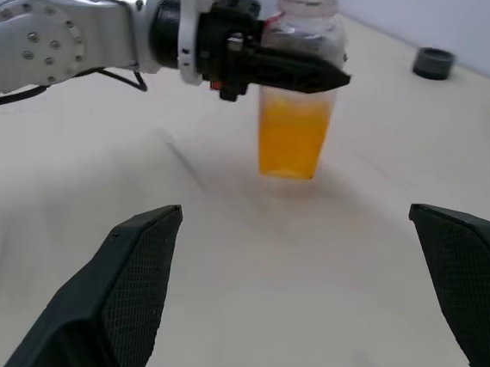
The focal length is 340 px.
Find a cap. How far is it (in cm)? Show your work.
Pixel: (434, 63)
Endpoints: (415, 58), (450, 69)
Apparent size = √((450 - 415)² + (69 - 58)²) = 37 px
Actual size ≈ 5.7 cm
Depth = focal length × actual size / apparent size = 340 × 5.7 / 37 = 52.4 cm
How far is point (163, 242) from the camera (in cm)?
8.6
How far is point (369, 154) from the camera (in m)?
0.388
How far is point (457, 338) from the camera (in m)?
0.078
